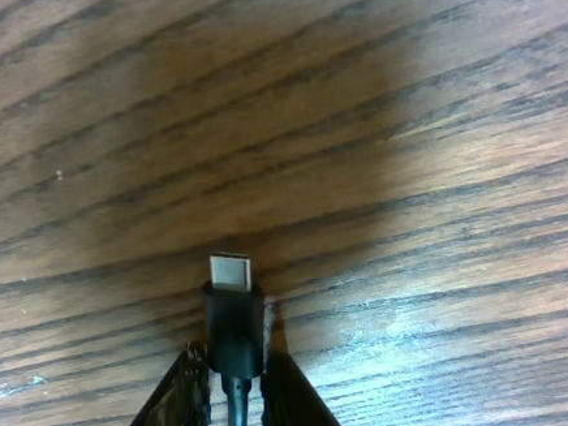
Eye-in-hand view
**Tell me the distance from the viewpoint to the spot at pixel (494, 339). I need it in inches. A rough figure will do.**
Its depth is about 4 inches.

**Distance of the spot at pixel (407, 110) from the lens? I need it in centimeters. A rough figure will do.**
It's 8 centimeters away.

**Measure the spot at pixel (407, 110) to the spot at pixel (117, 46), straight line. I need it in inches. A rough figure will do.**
It comes to 2 inches.

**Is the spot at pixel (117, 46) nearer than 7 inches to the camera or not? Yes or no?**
yes

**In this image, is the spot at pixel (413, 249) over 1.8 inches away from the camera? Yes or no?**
yes

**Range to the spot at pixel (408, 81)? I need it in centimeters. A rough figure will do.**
It's roughly 8 centimeters from the lens.

